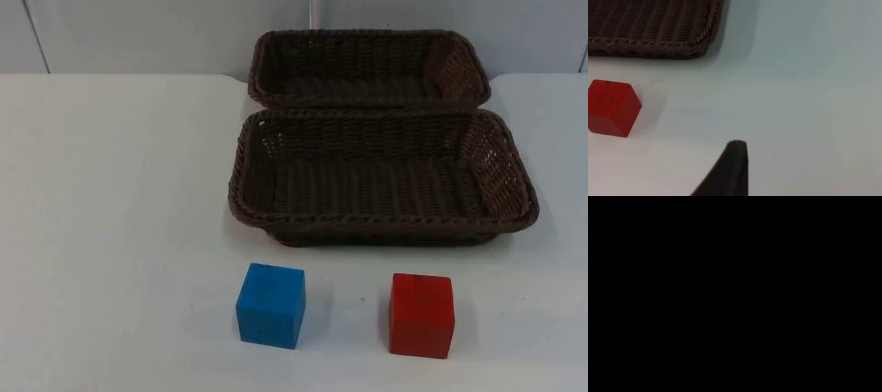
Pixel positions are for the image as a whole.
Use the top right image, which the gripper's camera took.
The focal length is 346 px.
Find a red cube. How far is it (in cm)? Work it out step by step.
Pixel: (610, 107)
Endpoints: (607, 134), (614, 82)
Size in the image = sqrt((614 - 607)^2 + (134 - 82)^2) = 52 px
Physical size: about 6.6 cm
Depth = focal length * physical size / size in the image = 346 * 6.6 / 52 = 43.9 cm
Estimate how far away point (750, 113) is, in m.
0.449
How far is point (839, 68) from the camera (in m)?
0.493
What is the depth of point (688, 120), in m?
0.445
